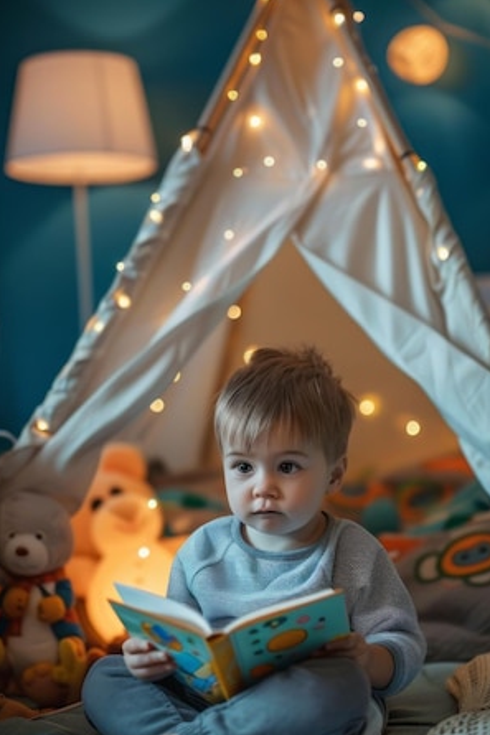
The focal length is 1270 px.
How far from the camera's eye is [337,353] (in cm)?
306

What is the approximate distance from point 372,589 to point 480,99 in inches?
79.6

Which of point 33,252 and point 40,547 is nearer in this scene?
point 40,547

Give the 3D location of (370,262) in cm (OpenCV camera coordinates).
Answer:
(24, -20, 245)

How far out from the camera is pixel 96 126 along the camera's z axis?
3.26 m

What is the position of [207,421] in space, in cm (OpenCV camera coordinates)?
(-9, 13, 311)

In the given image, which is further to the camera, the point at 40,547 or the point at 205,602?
the point at 40,547

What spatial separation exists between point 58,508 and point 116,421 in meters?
0.19

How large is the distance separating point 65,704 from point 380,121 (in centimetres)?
124

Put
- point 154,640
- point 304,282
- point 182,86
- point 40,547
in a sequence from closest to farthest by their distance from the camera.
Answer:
point 154,640 < point 40,547 < point 304,282 < point 182,86

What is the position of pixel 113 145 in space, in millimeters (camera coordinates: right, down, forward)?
(-340, -572, 3290)

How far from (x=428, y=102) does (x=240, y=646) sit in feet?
7.44

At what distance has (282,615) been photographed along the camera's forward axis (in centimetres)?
151

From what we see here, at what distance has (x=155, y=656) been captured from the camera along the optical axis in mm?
1697

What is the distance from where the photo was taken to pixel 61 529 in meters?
2.35

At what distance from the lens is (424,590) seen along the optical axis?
245cm

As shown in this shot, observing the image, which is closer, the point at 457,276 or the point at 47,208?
the point at 457,276

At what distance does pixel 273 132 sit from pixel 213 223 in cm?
23

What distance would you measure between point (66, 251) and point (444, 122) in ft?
3.79

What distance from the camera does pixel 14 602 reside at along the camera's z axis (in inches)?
90.2

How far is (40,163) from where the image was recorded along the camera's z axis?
3431 mm

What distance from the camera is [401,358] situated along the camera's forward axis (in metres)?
2.35

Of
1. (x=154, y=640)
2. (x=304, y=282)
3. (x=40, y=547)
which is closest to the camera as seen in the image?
(x=154, y=640)
